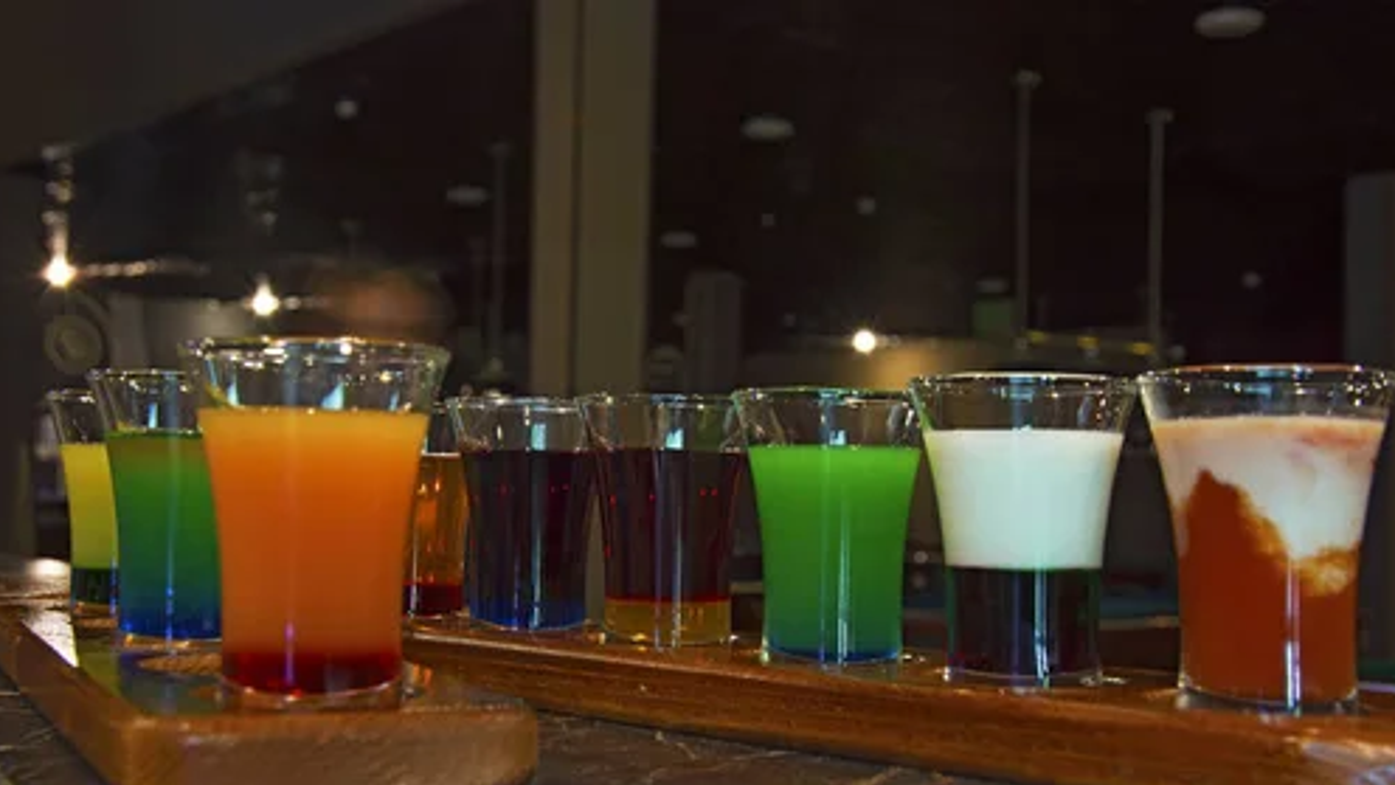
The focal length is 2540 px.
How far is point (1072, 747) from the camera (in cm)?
53.8
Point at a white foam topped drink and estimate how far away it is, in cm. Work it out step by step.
Location: (1025, 519)
Edges: (1022, 375), (1025, 682)
Apparent size = sqrt((1025 - 1022)^2 + (682 - 375)^2) = 307 px
Real size ≈ 7.1 cm
Depth = focal length * real size / apparent size = 2540 * 7.1 / 307 = 58.7 cm
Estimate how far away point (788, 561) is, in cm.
62.5
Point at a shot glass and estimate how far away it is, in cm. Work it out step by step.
Location: (313, 507)
Edges: (307, 704), (319, 339)
Apparent size = sqrt((319 - 307)^2 + (704 - 339)^2) = 365 px
Real size ≈ 7.7 cm
Depth = focal length * real size / apparent size = 2540 * 7.7 / 365 = 53.6 cm
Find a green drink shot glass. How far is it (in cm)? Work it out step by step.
Location: (833, 519)
Edges: (825, 389), (839, 665)
Apparent size = sqrt((839 - 825)^2 + (665 - 389)^2) = 276 px
Real size ≈ 6.8 cm
Depth = focal length * real size / apparent size = 2540 * 6.8 / 276 = 62.6 cm
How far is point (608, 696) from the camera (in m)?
0.624
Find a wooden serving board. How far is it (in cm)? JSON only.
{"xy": [243, 747], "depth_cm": 49.7}
